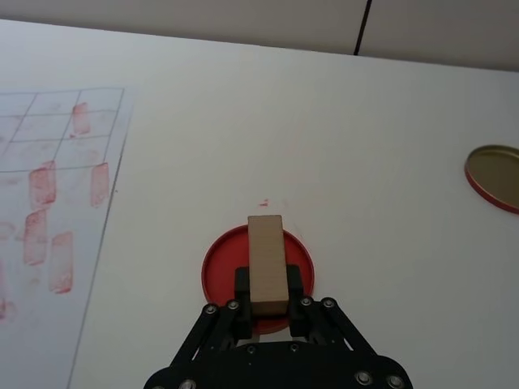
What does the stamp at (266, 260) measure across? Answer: About 0.019 m across.
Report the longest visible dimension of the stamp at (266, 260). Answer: Looks like 0.052 m.
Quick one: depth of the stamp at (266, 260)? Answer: Depth: 0.163 m.
